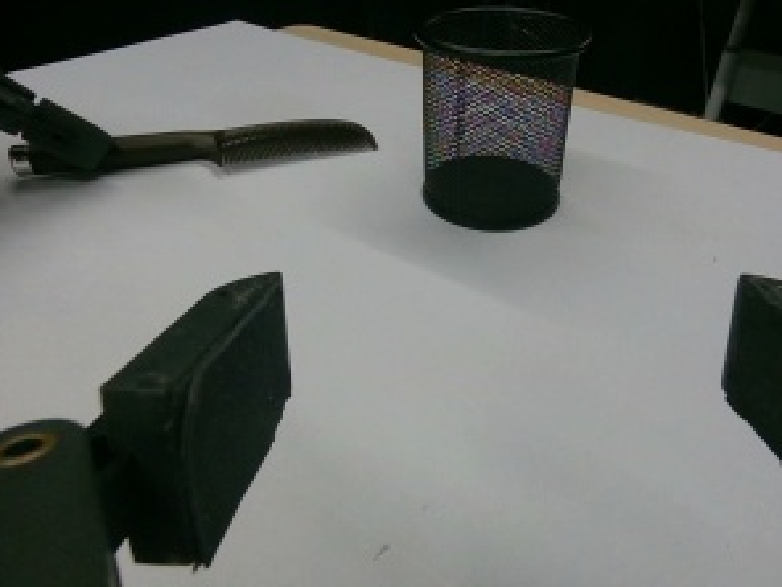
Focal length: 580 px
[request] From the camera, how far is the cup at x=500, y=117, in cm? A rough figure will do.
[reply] approx. 28 cm
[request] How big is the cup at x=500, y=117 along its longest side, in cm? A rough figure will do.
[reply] approx. 12 cm
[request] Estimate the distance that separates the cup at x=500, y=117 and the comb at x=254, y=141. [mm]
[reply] approx. 179 mm
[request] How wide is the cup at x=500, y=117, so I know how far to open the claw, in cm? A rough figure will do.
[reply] approx. 8 cm
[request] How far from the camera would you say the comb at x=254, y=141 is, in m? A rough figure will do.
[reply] approx. 0.37 m
